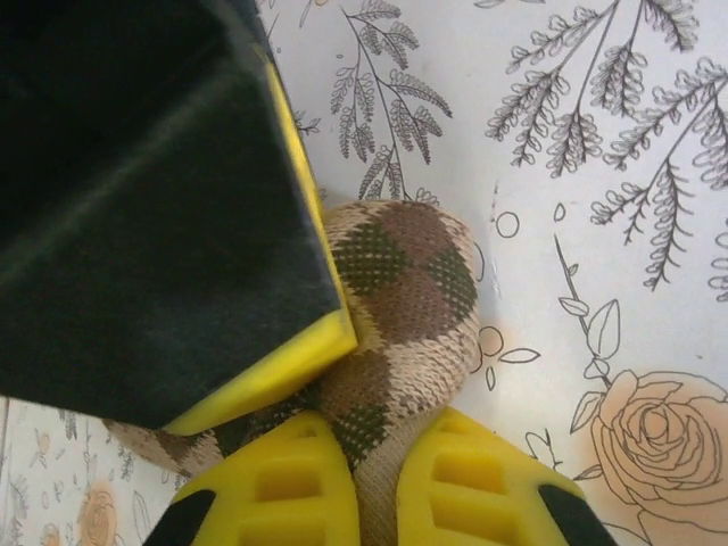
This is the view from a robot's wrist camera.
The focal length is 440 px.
1. Gripper pointing at the brown-and-tan checked sock at x=403, y=253 with under 20 millimetres of offset from its axis?
no
2. How far is the brown-and-tan checked sock at x=403, y=253 beyond where the jaws currently end, along the gripper axis?
11 millimetres
